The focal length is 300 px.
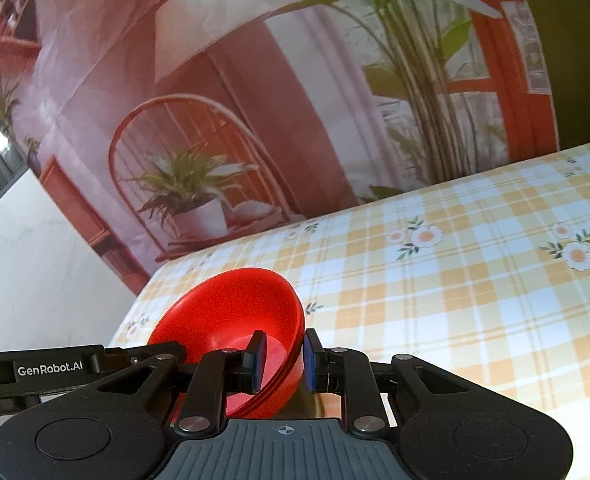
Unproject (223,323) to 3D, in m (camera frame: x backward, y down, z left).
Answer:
(-0.207, 0.061, 0.052)

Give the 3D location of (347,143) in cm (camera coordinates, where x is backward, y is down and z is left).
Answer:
(-47.3, -16.1, -8.7)

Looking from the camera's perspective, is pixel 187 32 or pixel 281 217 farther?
pixel 281 217

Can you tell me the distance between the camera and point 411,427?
50mm

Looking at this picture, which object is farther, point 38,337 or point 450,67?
point 38,337

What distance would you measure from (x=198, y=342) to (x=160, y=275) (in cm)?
45.2

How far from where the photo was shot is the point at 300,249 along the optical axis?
1.389 ft

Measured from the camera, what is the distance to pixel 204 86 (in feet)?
1.473

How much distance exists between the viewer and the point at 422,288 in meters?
0.268

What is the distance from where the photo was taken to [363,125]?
446 mm

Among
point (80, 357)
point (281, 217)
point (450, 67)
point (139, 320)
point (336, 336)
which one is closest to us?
point (80, 357)

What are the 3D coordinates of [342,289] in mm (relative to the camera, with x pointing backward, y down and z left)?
(-320, 54, -52)

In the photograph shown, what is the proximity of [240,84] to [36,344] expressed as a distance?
1113 millimetres

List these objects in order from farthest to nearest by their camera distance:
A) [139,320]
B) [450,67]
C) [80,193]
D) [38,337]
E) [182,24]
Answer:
[38,337], [80,193], [139,320], [182,24], [450,67]

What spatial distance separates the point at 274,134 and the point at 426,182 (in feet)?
0.900

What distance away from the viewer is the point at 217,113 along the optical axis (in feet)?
1.579

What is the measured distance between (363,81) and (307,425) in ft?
1.494

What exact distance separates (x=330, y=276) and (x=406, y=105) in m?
0.287

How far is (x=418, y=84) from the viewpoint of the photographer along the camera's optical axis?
37.3 cm

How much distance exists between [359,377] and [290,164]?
0.486 m

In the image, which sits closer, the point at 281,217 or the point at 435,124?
the point at 435,124

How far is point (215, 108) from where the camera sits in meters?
0.475

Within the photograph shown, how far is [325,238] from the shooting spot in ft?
1.367
